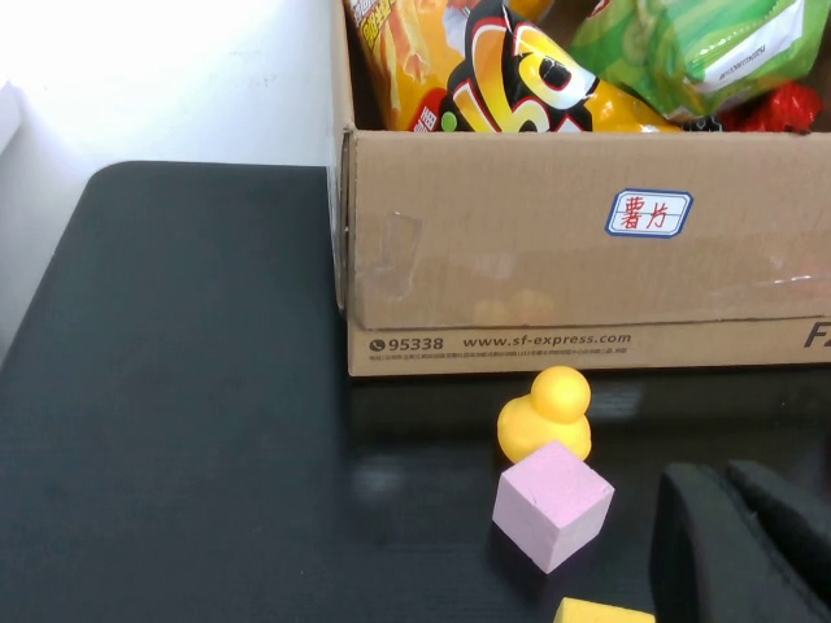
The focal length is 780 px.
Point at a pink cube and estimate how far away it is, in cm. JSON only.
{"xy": [552, 499], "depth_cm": 34.4}
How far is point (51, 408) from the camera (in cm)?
41.0
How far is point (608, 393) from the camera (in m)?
0.45
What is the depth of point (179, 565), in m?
0.34
